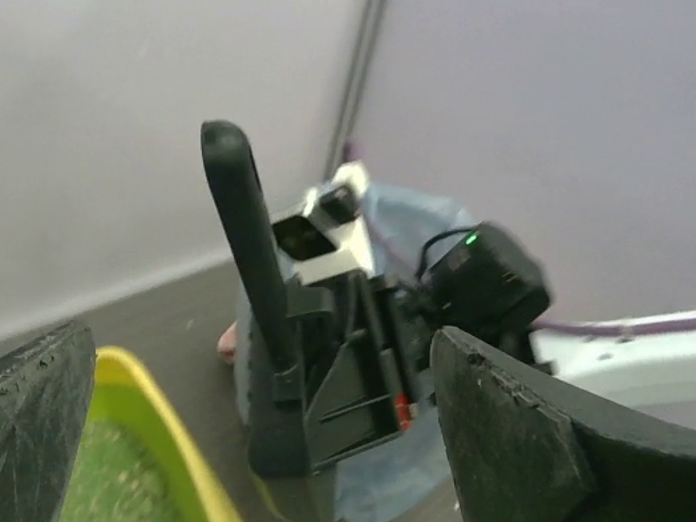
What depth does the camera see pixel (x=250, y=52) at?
857 mm

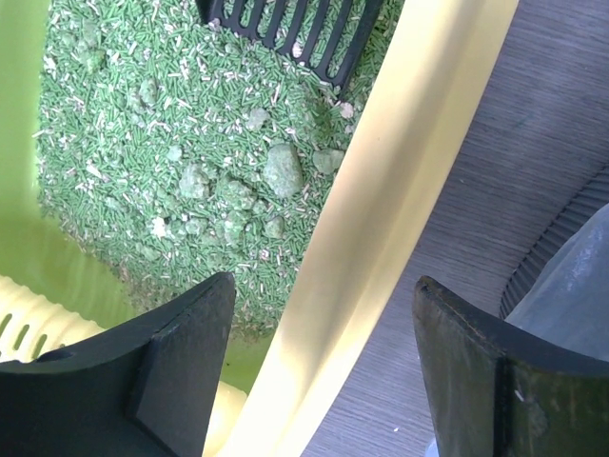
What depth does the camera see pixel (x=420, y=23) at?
109 mm

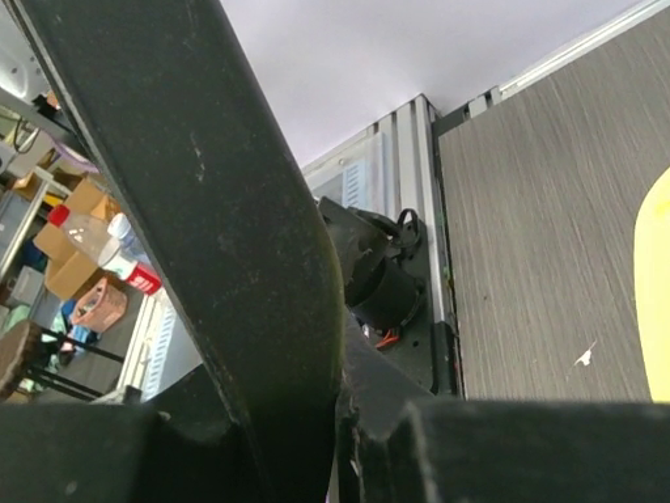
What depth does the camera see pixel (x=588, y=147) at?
514 mm

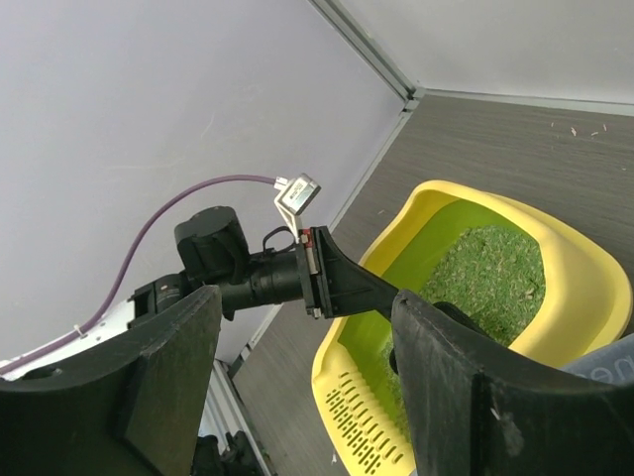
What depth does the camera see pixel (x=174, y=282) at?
480 mm

